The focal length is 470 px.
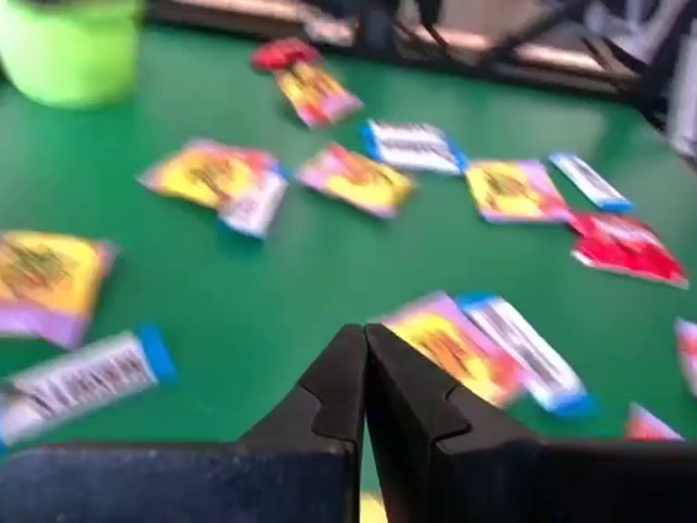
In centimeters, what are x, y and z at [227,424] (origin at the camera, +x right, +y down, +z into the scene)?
(-6.2, 8.3, 23.5)

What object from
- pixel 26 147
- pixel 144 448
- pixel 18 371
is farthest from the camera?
pixel 26 147

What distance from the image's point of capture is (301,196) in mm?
377

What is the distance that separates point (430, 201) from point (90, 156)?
28.3cm

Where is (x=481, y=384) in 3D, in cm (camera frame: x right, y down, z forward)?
(7.5, 7.0, 27.0)

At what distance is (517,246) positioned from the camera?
378 millimetres

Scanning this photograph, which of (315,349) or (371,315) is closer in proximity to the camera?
(315,349)

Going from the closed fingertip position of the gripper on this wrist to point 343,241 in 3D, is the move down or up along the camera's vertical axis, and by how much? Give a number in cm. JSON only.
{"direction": "up", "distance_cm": 3.4}

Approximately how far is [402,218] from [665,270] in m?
0.211

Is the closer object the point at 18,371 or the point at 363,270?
the point at 18,371

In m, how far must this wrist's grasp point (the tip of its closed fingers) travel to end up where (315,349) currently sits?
0.172

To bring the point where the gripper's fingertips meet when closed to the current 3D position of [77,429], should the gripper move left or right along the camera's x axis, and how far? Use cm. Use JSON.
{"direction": "left", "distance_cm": 13.6}

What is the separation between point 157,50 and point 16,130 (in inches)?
8.07

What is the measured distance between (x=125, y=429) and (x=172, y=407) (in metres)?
0.024

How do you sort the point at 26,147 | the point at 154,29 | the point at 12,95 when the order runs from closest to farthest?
1. the point at 26,147
2. the point at 12,95
3. the point at 154,29

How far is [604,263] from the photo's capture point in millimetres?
376

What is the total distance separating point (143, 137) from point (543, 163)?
1.254ft

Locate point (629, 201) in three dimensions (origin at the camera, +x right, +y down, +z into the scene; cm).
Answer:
(26.5, -5.7, 45.6)

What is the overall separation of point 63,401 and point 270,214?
189 mm

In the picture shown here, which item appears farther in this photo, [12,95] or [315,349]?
[12,95]

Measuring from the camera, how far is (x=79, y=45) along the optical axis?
381 mm

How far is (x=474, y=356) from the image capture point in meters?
0.284

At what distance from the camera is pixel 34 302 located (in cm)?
25.4

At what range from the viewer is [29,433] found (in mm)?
212

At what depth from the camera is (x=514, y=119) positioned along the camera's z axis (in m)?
0.540

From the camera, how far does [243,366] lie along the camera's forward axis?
10.27 inches

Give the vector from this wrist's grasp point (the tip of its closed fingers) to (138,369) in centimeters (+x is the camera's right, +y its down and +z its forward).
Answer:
(-11.6, 3.7, 13.3)
